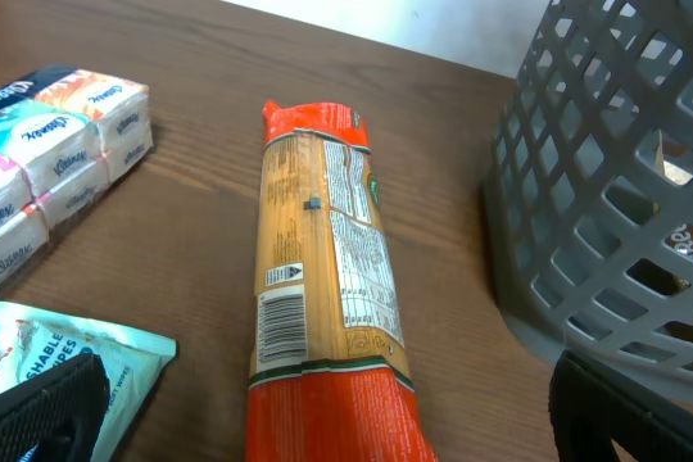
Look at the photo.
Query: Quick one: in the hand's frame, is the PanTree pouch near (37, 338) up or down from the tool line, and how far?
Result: 3.9 cm down
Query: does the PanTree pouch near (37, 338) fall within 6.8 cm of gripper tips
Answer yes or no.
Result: no
